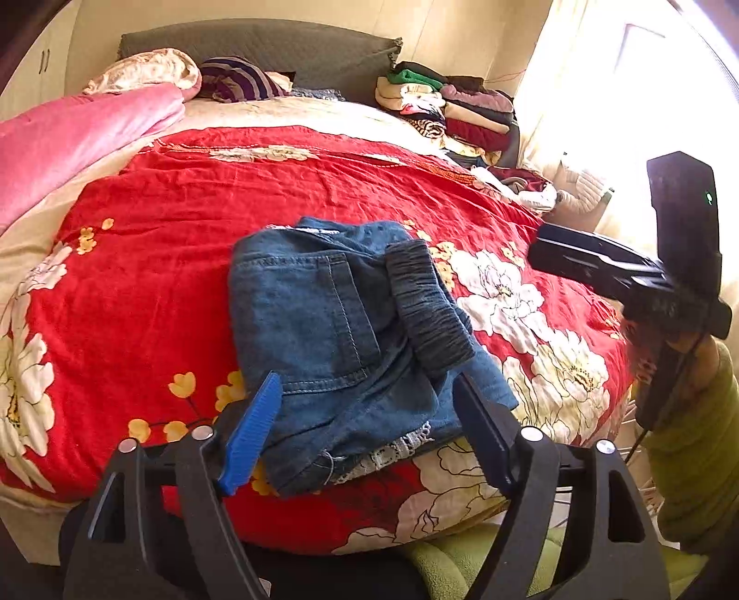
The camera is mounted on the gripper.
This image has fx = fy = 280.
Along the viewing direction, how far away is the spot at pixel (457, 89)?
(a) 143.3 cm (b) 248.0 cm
a
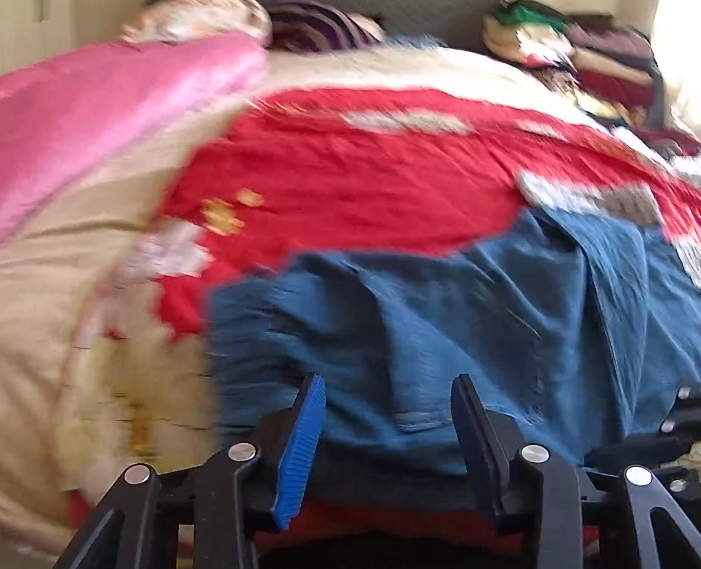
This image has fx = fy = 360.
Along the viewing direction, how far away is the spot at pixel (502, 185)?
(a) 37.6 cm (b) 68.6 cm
a
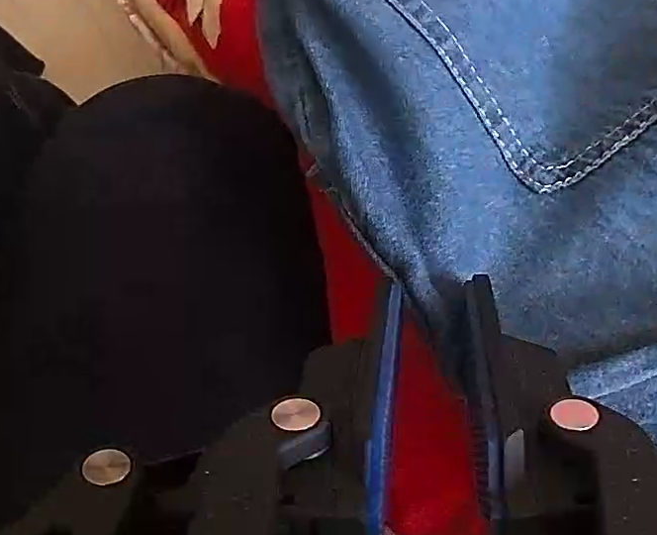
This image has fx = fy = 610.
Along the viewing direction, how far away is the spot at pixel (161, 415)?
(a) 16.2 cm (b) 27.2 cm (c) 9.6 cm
a
